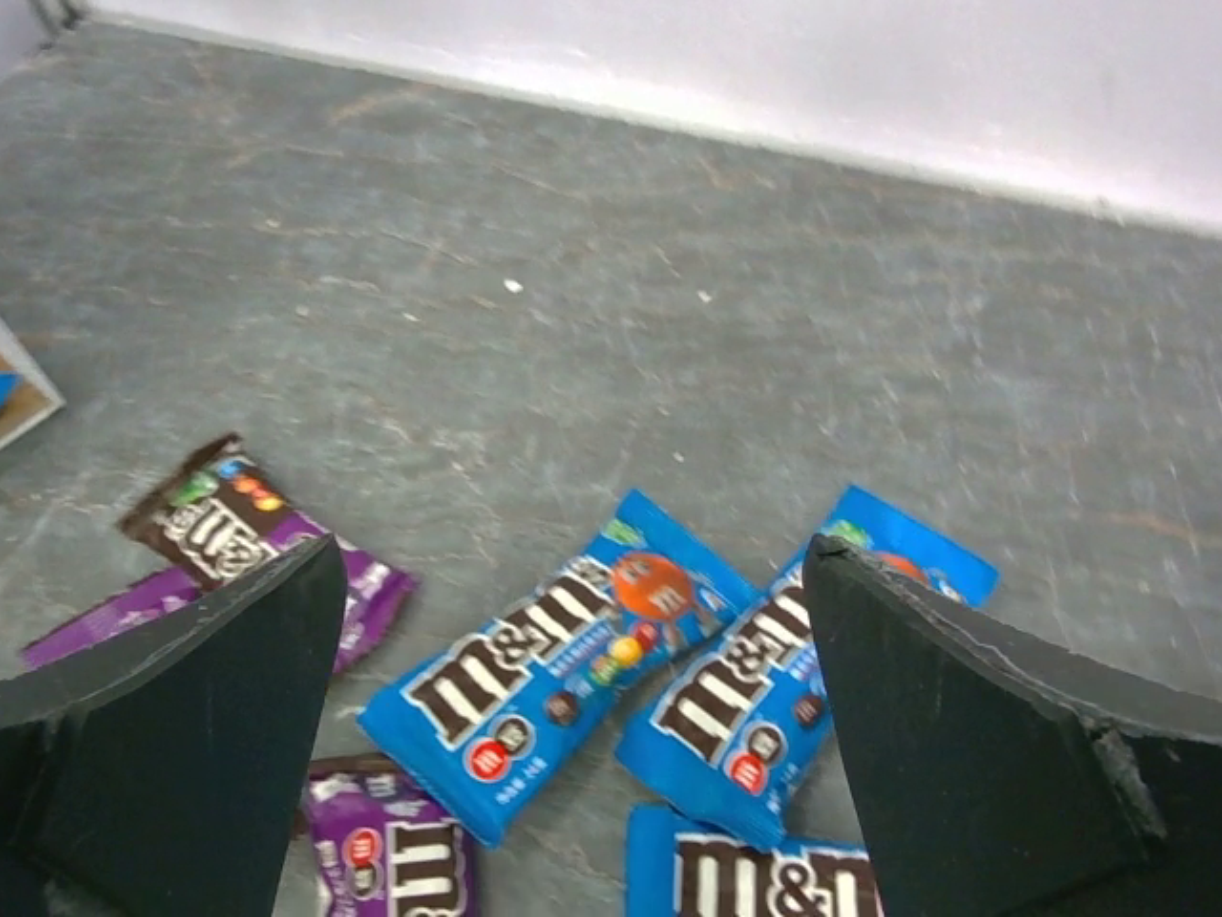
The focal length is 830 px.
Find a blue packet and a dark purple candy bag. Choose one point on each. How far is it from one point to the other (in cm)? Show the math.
Blue packet: pixel (491, 711), depth ≈ 27.0 cm
Dark purple candy bag: pixel (390, 841), depth ≈ 25.6 cm
Difference in the image plane ≈ 4.7 cm
Depth difference = 27.0 - 25.6 = 1.4 cm
Distance = √(difference in the image plane² + depth difference²) = √(4.7² + 1.4²) = 4.9 cm
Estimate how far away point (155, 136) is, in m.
0.535
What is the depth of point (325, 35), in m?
0.573
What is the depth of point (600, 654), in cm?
28.1
